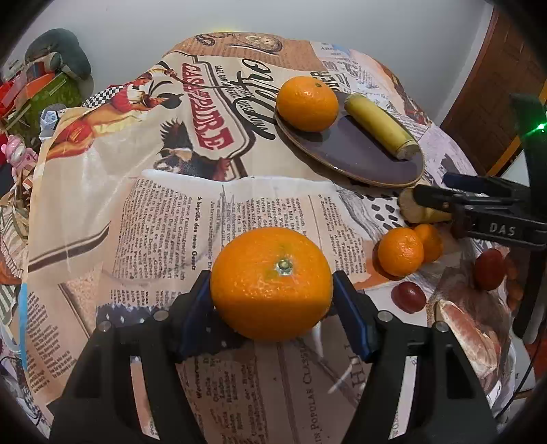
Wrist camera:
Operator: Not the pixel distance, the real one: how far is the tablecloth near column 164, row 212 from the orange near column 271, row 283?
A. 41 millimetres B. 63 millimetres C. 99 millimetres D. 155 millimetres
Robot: C. 99 millimetres
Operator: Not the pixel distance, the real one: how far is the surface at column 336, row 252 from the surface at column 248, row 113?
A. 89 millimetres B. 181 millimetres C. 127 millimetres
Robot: B. 181 millimetres
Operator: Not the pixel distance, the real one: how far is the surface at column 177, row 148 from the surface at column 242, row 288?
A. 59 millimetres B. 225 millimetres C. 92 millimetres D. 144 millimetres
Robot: D. 144 millimetres
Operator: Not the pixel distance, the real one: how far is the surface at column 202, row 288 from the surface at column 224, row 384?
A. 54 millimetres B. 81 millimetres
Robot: A. 54 millimetres
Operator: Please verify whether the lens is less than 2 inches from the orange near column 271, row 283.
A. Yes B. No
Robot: B. No
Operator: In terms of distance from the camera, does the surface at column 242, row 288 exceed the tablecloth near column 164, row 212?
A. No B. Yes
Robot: A. No
